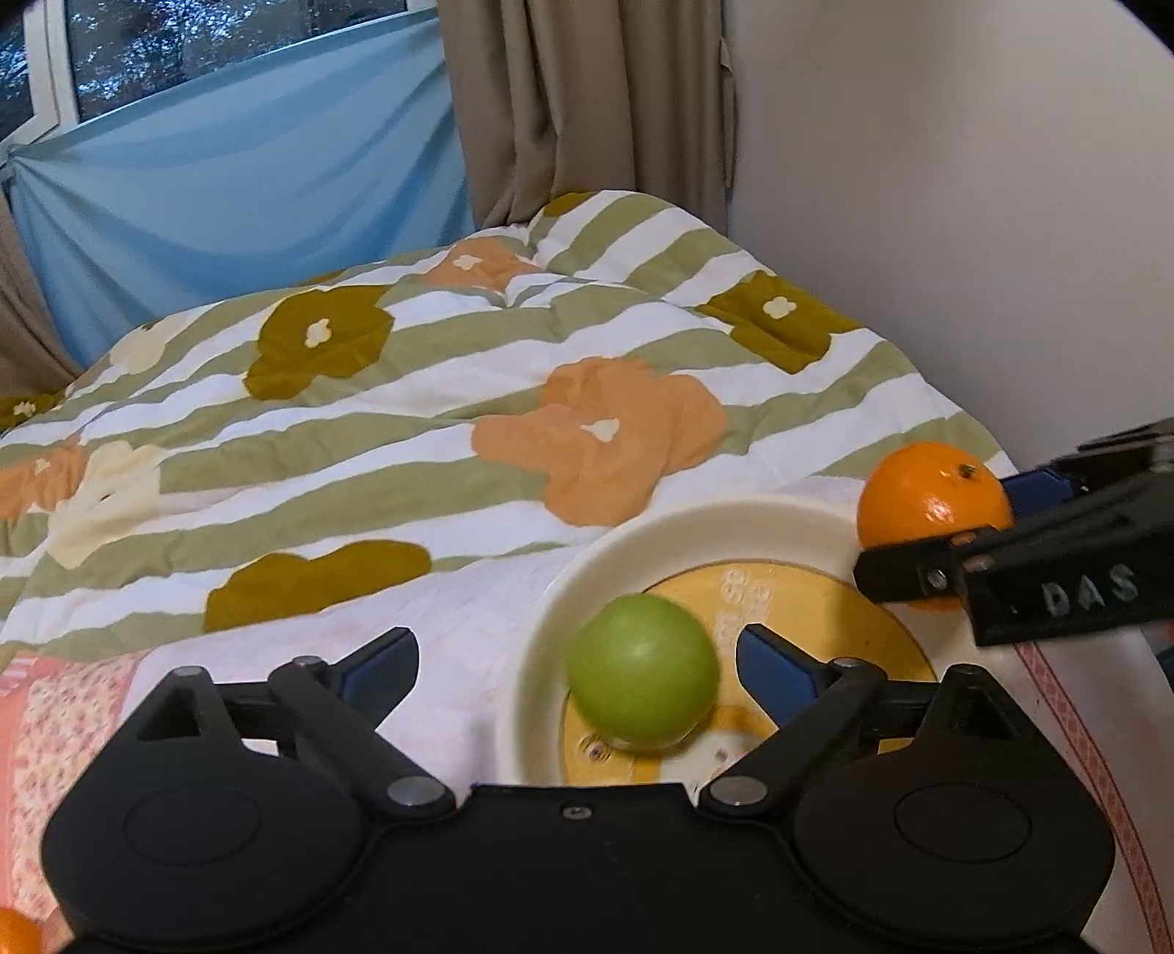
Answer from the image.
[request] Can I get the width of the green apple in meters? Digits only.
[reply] 0.052
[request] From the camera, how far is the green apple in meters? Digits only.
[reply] 0.167
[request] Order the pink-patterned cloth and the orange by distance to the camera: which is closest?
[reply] orange
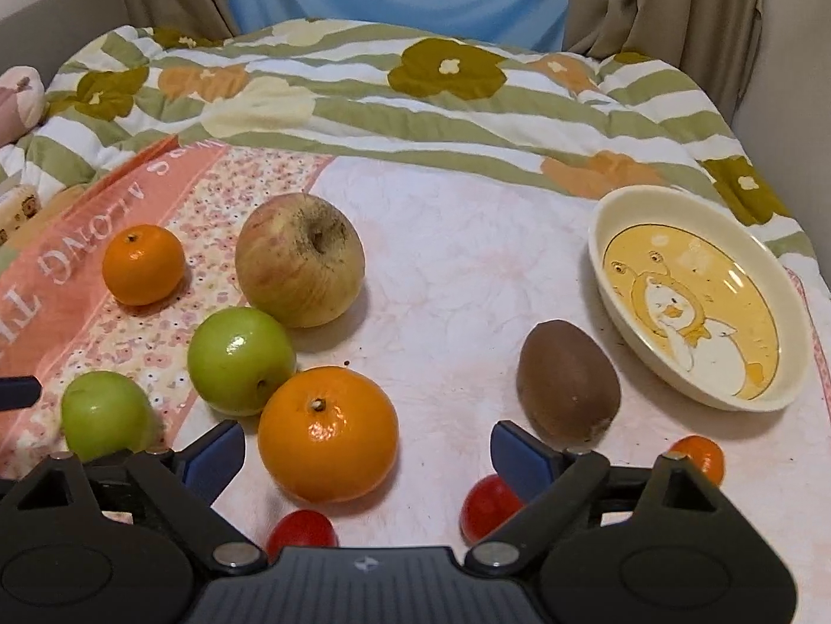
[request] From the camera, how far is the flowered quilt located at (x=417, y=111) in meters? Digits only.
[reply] 0.748
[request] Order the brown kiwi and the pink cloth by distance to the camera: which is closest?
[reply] brown kiwi
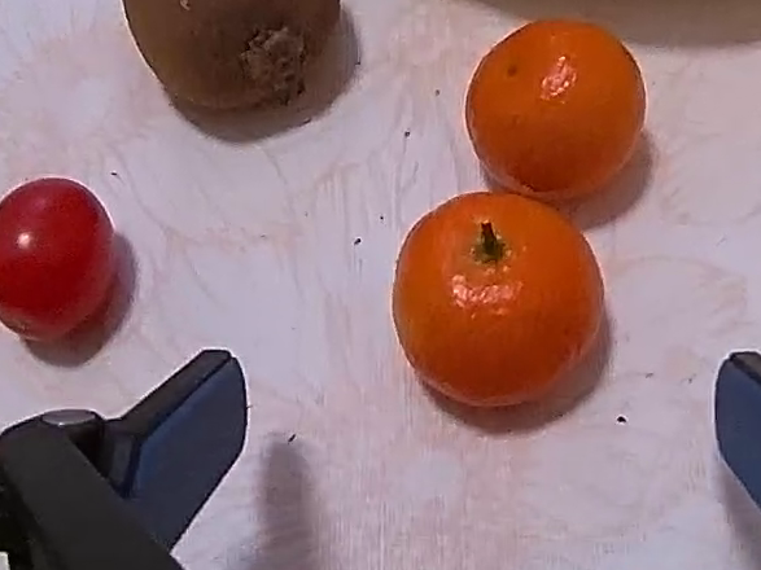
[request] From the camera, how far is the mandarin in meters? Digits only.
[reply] 0.163
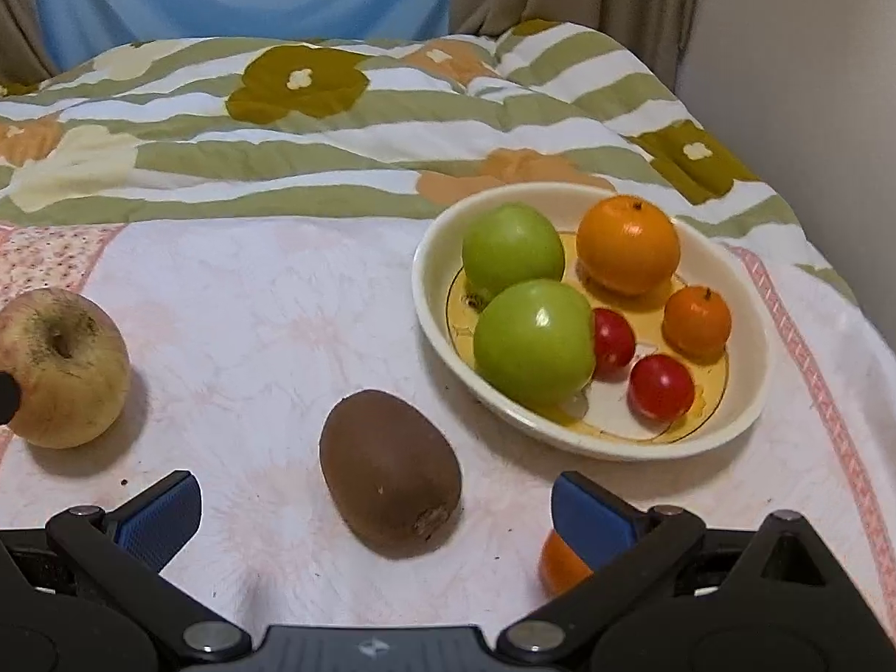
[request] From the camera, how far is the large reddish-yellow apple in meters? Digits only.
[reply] 0.202
